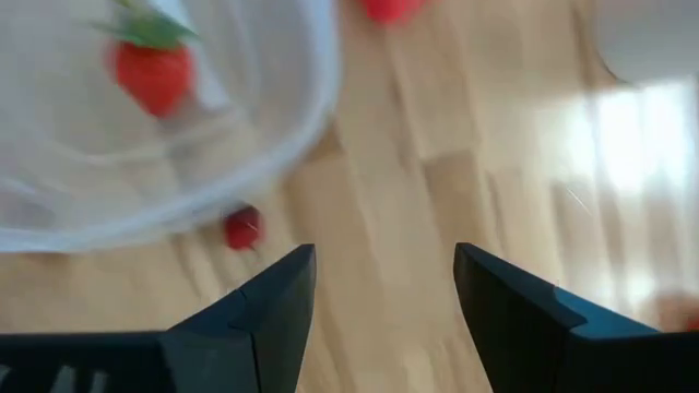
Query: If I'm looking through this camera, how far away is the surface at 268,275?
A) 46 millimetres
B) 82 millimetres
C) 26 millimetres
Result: B
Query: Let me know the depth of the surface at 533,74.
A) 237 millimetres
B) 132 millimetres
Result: A
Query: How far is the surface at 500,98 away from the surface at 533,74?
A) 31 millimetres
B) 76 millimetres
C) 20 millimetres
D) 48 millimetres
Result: A
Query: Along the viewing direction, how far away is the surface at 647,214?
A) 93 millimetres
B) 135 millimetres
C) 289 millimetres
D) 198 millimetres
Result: C
